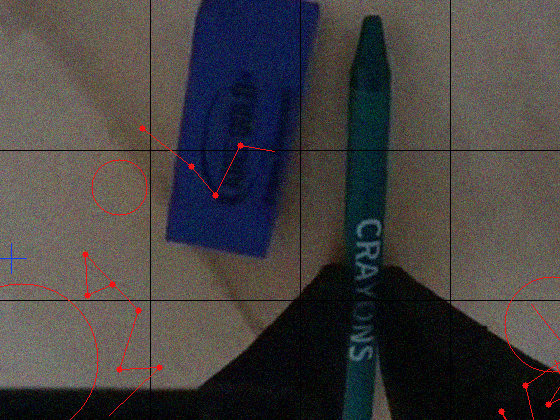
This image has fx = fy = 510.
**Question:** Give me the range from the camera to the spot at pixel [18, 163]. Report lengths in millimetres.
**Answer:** 110 mm

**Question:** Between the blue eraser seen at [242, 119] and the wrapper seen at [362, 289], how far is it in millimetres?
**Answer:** 41 mm

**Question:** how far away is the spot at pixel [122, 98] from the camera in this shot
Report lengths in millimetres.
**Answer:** 105 mm

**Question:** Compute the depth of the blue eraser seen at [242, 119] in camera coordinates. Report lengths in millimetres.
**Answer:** 97 mm

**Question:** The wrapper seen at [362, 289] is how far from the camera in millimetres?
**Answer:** 102 mm

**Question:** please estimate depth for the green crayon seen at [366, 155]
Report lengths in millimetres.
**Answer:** 95 mm

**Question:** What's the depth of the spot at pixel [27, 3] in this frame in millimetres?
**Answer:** 101 mm

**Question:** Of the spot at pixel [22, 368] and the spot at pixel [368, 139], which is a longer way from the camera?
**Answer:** the spot at pixel [22, 368]

